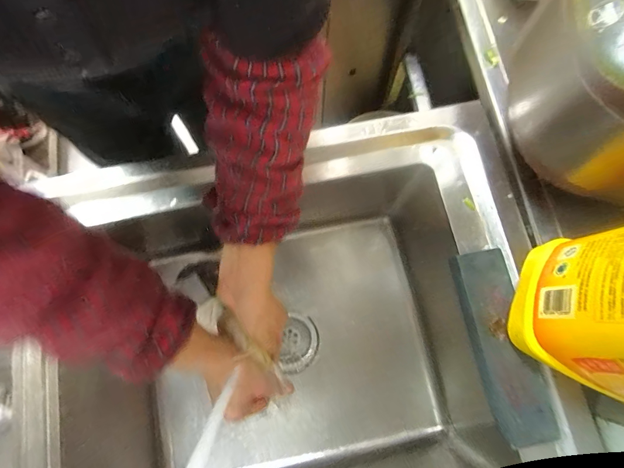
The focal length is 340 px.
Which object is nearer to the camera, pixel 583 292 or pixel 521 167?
pixel 583 292

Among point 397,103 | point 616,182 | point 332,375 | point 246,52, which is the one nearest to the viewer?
point 246,52

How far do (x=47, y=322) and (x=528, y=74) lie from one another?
1.540ft

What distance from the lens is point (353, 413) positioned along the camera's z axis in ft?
2.017

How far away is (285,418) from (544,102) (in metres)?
0.601

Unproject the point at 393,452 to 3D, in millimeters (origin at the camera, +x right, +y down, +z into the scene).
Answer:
(141, 381, 584)

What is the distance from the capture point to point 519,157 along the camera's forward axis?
43.1cm

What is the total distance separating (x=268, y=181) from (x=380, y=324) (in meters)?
0.441

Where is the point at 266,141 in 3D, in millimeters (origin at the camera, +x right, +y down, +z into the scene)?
(-42, -84, 303)

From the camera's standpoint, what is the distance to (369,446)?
1.933 ft

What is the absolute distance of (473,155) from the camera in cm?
44.6

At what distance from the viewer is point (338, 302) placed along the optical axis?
0.680m

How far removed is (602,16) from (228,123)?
1.016 feet

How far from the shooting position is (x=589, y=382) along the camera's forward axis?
314mm

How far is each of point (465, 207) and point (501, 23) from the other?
0.272 metres

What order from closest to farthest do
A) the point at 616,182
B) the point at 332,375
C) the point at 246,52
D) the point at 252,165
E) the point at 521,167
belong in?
the point at 246,52, the point at 252,165, the point at 616,182, the point at 521,167, the point at 332,375

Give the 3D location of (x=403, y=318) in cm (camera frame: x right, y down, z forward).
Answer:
(17.3, 16.1, 63.7)

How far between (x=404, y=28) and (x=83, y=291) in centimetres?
73.9

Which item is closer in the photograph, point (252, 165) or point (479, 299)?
point (252, 165)

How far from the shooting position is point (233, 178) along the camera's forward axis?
315mm

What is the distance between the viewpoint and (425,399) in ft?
1.945

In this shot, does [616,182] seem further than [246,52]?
Yes

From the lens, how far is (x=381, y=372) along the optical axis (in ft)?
2.073
